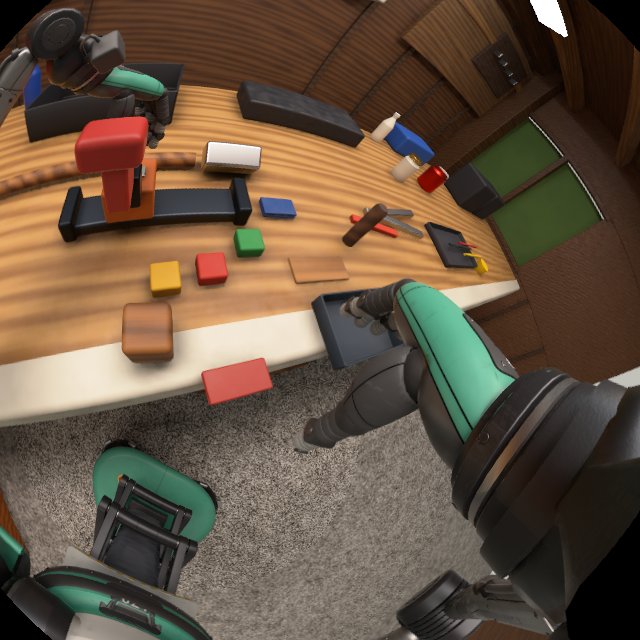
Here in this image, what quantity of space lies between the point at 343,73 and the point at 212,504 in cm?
290.6

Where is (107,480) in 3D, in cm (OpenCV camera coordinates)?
(-81.2, 61.3, 57.1)

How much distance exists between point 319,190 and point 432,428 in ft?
2.267

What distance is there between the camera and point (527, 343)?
2.230 metres

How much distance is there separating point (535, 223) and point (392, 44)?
2.414m

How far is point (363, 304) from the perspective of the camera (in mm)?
176

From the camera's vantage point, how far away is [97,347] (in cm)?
26.5

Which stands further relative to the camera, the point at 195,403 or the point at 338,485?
the point at 338,485

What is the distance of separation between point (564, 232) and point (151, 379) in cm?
348.4

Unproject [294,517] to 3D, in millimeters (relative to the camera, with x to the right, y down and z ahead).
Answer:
(-143, 1111, 1105)

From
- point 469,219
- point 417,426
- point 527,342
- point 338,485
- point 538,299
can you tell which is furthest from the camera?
point 527,342

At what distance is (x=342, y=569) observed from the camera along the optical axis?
41.90 inches

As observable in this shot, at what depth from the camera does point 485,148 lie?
6.960 feet

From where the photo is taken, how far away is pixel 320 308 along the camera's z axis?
46.2 centimetres

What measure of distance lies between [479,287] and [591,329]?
2196 millimetres

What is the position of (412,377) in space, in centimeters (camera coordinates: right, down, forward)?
(3.5, 2.2, 9.0)

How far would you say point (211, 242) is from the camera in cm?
42.1

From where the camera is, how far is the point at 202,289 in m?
0.385

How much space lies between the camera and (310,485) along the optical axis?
4.029 feet

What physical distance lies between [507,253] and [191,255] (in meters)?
3.109

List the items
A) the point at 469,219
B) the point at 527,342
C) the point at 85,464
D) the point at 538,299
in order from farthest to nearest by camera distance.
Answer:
the point at 527,342, the point at 538,299, the point at 469,219, the point at 85,464

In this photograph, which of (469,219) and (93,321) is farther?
(469,219)

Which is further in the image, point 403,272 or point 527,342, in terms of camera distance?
point 527,342
